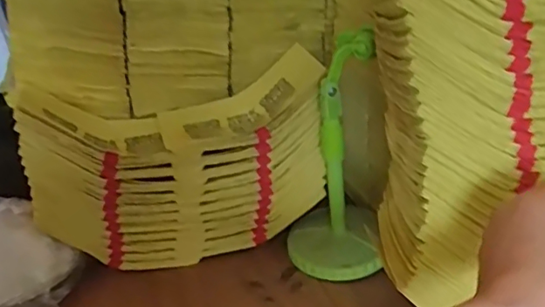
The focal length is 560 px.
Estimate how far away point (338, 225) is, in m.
0.57
